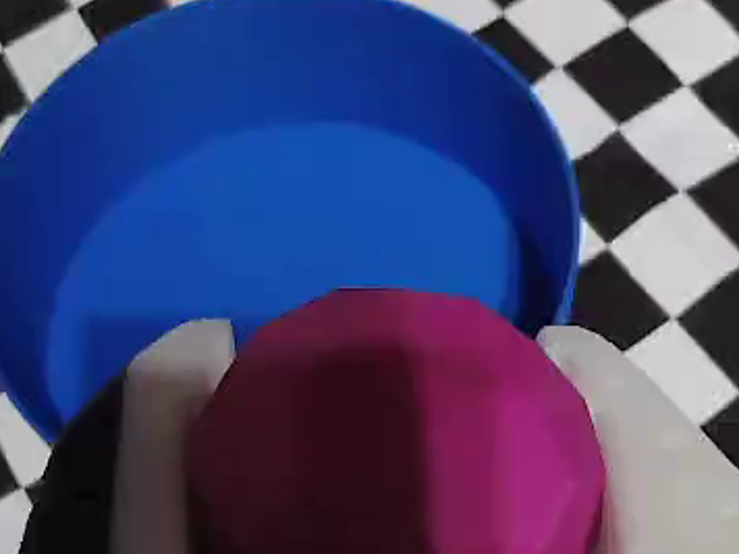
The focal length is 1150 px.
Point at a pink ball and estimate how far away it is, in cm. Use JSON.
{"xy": [395, 467], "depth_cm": 8.4}
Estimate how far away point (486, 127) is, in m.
0.22
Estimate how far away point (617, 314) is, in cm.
21.9
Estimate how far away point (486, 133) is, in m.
0.22
